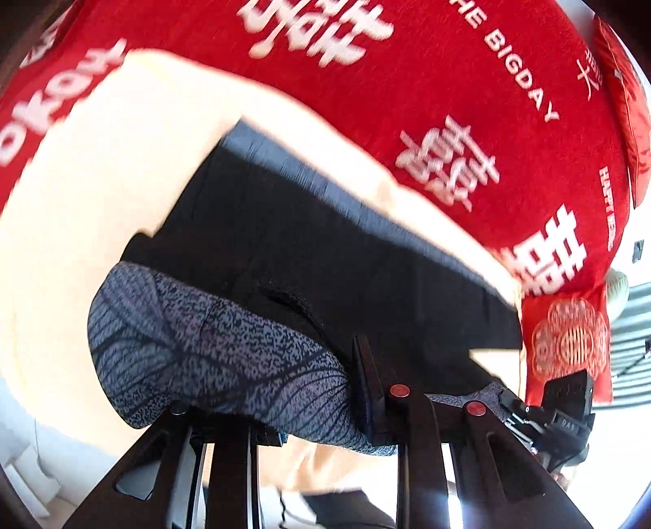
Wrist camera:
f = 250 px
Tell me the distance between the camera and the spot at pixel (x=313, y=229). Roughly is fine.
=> In camera coordinates, the spot at pixel (x=313, y=229) has a depth of 0.28 meters.
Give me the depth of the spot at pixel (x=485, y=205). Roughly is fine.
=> The camera is separated from the spot at pixel (x=485, y=205) by 0.43 meters.
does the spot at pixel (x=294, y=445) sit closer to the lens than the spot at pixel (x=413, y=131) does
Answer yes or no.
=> Yes.
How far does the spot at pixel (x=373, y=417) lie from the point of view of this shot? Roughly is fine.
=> Looking through the camera, the spot at pixel (x=373, y=417) is about 0.07 meters away.
